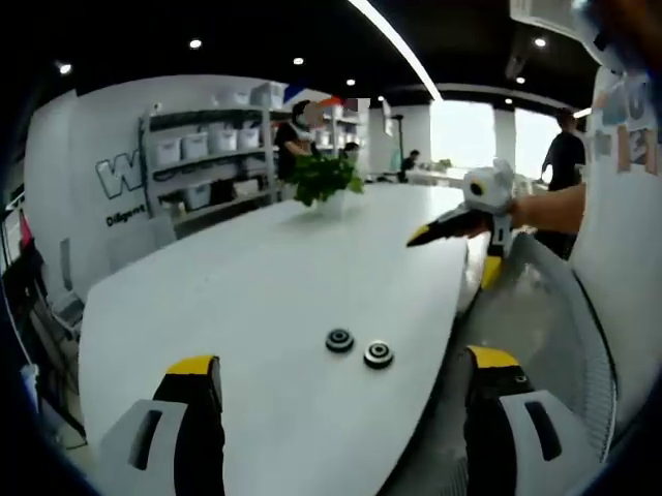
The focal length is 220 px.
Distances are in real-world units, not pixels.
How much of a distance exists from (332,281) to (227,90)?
2531mm

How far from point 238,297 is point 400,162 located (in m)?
2.09

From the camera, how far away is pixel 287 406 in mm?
232

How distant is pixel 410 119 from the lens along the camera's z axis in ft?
14.46

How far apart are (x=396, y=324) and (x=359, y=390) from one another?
0.14m

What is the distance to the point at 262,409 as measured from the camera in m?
0.23

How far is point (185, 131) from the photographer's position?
71.98 inches

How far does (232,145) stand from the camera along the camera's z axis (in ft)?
6.34

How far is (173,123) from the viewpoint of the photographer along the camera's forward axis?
60.52 inches

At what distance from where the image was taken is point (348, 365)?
29.5 centimetres

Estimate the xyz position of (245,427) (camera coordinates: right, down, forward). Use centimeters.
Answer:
(-11.9, 22.1, 19.6)

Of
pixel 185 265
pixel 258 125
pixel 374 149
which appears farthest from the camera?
pixel 374 149

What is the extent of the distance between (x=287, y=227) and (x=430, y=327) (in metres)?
0.72

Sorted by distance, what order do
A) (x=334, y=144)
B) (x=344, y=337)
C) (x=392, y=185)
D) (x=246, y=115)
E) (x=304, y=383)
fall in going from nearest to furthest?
(x=304, y=383) → (x=344, y=337) → (x=392, y=185) → (x=246, y=115) → (x=334, y=144)

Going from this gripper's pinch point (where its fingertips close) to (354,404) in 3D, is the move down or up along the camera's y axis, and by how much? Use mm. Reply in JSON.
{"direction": "down", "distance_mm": 135}

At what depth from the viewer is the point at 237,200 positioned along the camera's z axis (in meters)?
2.18

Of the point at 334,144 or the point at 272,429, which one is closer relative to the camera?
the point at 272,429

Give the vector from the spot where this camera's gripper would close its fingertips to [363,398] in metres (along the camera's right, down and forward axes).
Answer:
(0.029, 0.130, 0.126)

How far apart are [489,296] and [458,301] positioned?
0.08 metres

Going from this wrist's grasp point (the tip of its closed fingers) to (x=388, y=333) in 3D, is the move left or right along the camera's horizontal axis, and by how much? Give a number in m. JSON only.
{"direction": "right", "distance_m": 0.080}

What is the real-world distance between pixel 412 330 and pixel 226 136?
2376 millimetres

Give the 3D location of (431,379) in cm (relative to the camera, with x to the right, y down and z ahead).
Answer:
(13.0, 17.6, 25.2)

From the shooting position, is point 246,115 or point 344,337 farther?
point 246,115

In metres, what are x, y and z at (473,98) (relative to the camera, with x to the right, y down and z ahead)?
(3.059, -3.545, 3.365)

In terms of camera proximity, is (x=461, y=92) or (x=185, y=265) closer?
(x=185, y=265)

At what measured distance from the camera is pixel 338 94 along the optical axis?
3.71 m

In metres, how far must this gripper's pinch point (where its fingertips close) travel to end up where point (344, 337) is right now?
0.22
